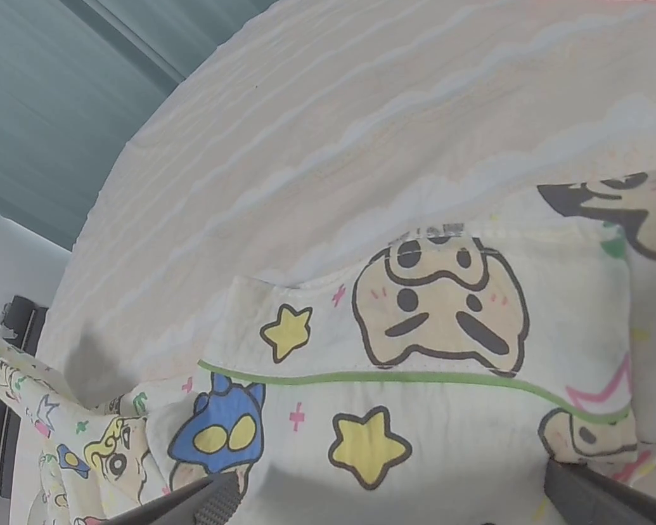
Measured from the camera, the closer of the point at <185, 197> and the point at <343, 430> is the point at <343, 430>.
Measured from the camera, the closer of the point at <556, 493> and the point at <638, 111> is the point at <556, 493>.
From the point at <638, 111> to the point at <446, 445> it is 13.6cm.
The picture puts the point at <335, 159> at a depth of 17.9cm.
